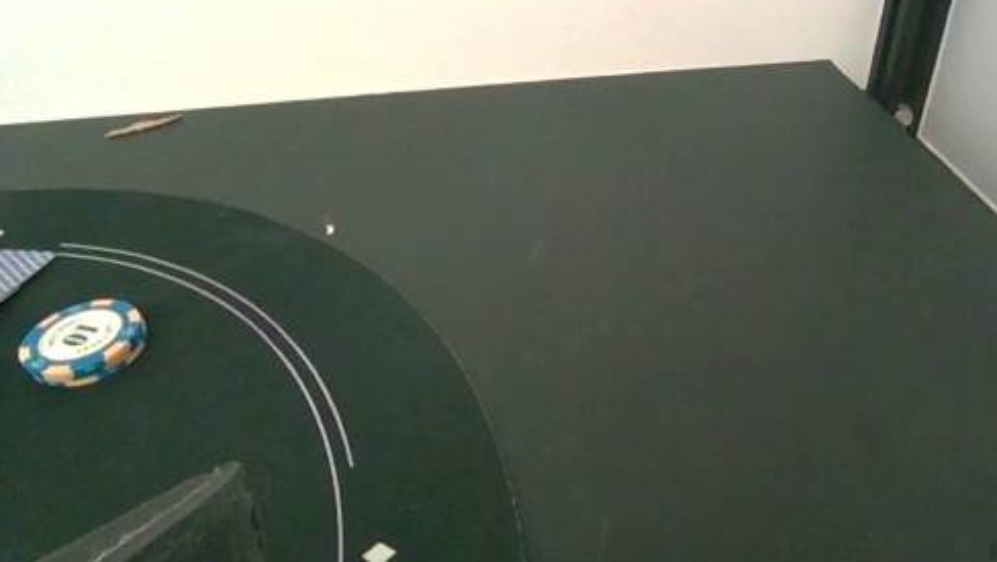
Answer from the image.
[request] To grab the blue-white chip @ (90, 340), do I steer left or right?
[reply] left
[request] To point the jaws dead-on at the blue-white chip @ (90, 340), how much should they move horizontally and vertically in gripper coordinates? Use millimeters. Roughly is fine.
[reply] left 195 mm, down 88 mm
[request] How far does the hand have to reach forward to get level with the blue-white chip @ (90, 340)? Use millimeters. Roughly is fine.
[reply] 172 mm
